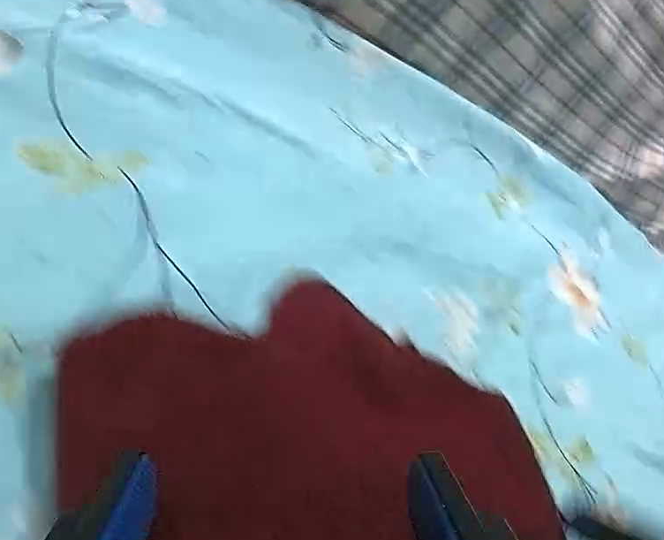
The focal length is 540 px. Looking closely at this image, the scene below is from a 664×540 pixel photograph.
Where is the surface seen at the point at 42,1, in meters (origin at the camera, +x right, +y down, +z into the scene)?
(-0.176, -0.175, 0.279)

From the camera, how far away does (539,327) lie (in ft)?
1.521

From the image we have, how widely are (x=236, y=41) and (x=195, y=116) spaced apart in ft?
0.311

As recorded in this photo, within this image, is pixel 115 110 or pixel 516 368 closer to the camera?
pixel 115 110

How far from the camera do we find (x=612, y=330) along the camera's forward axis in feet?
1.762

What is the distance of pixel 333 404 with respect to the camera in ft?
0.705

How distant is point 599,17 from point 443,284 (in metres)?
0.360

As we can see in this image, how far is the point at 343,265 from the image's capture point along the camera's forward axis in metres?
0.345

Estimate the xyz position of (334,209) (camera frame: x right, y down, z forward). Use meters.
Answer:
(0.002, -0.040, 0.361)

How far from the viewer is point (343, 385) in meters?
0.227

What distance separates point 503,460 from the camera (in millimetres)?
252

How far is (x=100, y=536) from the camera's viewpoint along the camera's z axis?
0.256 feet

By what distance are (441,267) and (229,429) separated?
272 mm

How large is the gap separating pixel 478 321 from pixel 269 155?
20.9 centimetres

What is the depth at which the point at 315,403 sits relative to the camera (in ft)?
0.689

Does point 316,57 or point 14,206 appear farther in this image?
point 316,57

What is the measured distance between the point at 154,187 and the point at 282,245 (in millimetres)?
82

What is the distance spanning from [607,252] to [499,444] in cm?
47.7

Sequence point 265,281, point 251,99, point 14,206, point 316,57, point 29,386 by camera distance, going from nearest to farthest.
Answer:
point 29,386 → point 14,206 → point 265,281 → point 251,99 → point 316,57

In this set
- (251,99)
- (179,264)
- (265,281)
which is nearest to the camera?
(179,264)

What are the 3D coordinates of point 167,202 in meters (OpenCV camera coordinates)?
(-0.086, -0.037, 0.278)

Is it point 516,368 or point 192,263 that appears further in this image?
point 516,368

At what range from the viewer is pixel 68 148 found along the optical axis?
25.6 cm
